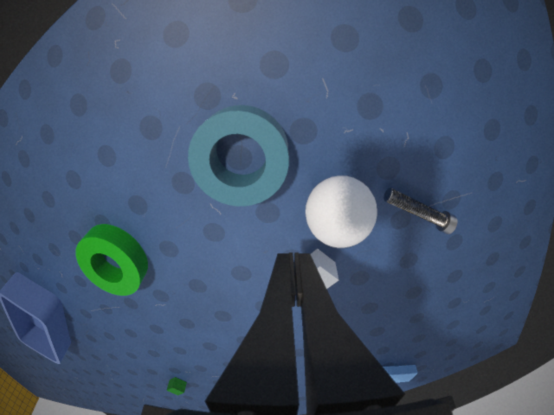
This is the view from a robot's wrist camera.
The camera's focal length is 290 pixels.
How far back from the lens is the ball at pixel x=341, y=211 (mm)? 147
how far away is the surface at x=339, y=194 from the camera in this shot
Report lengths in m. 0.149
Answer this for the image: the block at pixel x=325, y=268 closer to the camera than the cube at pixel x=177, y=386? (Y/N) Y
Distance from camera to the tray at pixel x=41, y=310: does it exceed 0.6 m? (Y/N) N
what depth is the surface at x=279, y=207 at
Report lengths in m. 0.193
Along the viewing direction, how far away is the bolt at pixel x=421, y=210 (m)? 0.178
